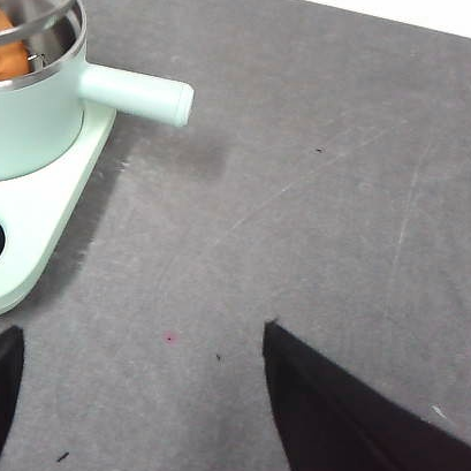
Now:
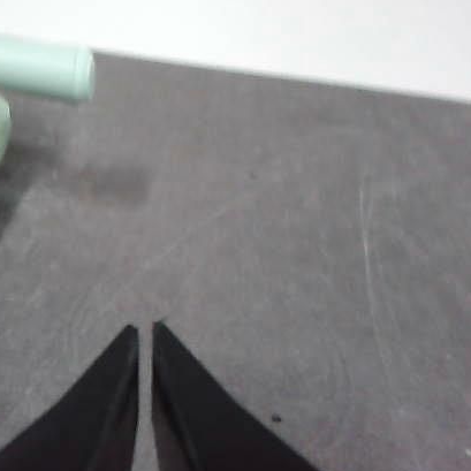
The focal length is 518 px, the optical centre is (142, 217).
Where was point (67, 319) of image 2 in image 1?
[154, 284]
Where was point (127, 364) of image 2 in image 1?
on the gripper
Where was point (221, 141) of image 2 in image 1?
[298, 106]
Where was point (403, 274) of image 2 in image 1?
[424, 266]
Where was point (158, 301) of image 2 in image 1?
[221, 274]
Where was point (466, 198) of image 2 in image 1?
out of view
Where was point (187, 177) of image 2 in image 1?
[260, 150]
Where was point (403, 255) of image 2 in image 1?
[431, 247]
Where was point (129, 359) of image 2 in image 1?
on the gripper
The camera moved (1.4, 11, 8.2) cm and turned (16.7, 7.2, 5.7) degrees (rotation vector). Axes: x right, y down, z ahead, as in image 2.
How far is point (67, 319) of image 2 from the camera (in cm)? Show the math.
Same point in image 1: (154, 284)
Lens distortion: small
Without the rotation = (154, 284) rotated by (-16.7, -7.2, -5.7) degrees = (102, 451)
Disparity in y = 451 − 319 = 132 px
Pixels from centre = 451 − 217 = 234 px
Depth = (focal length × move down − pixels from centre × move ahead) / disparity = (518 × 11 − 234 × 8.2) / 132 = (5698 − 1918.8) / 132 = 3779.2 / 132 = 28.6 cm
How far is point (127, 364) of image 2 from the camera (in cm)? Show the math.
Same point in image 1: it moves with the camera, so can't triangulate
Estimated depth ≈ 9.9 cm
